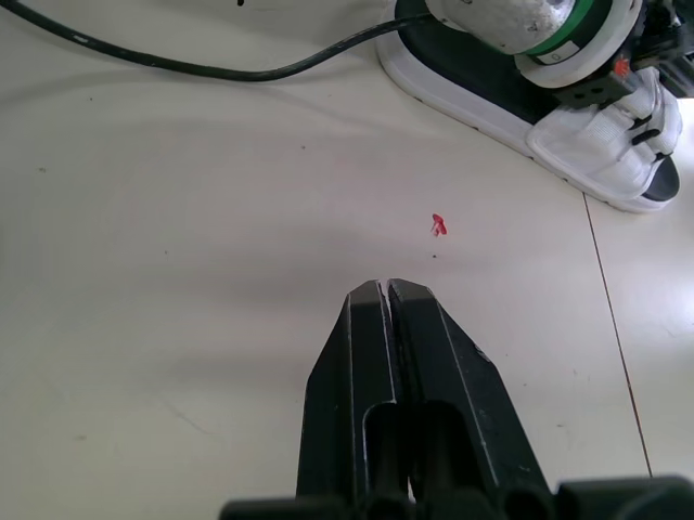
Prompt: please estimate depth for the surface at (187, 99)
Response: About 19.0 cm.

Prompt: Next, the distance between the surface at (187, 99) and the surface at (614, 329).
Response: About 28.4 cm.

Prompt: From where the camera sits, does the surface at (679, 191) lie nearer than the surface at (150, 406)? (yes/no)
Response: No.

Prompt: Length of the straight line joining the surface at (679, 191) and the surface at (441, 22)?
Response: About 24.7 cm.

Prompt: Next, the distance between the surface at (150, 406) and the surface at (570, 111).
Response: About 28.8 cm.

